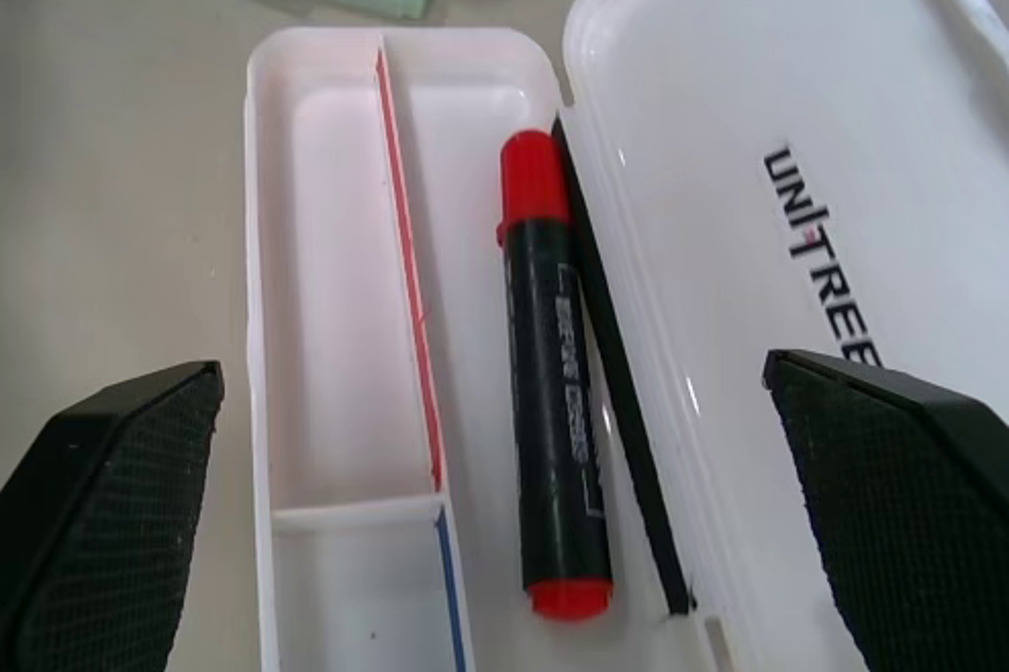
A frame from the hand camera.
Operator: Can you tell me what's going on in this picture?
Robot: Two dark gripper fingers hover over an open white plastic case with compartments, where a black marker with a red cap lies beside a thin black strip.
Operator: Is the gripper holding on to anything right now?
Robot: No, it looks empty.
Operator: What gripper opening do I need for the red marker seen at (552, 380)?
Robot: 1.9 centimetres
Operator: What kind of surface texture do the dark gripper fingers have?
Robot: Their inner faces have a fine grid-like, ridged texture.
